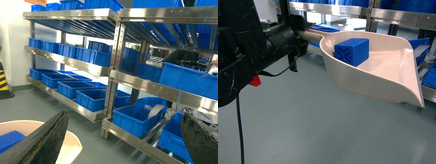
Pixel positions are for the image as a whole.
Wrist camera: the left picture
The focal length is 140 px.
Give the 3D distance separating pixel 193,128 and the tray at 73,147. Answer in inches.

10.7

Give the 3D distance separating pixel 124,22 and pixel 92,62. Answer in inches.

18.7

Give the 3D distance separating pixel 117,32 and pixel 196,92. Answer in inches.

34.0

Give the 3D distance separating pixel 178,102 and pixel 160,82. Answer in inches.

8.5

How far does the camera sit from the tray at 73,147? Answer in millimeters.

296

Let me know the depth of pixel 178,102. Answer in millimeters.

1038

